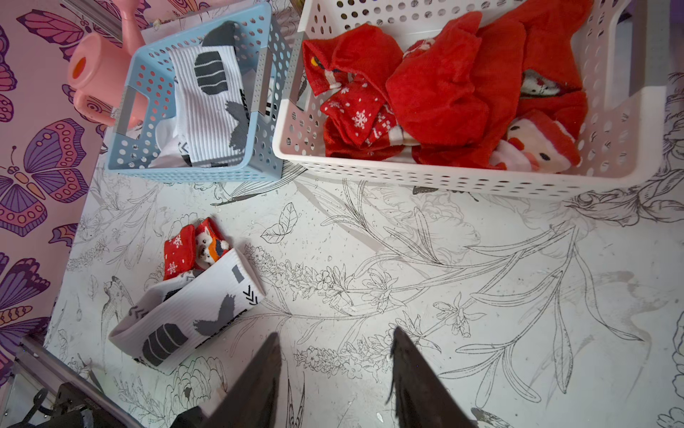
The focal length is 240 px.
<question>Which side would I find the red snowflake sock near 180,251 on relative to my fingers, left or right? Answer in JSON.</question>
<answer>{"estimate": "left"}</answer>
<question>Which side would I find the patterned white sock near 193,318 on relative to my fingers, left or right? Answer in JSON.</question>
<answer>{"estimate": "left"}</answer>
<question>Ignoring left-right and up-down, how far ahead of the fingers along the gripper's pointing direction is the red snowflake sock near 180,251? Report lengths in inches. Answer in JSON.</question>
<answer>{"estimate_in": 9.5}</answer>
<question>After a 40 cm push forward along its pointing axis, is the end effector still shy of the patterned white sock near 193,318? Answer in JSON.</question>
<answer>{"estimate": false}</answer>
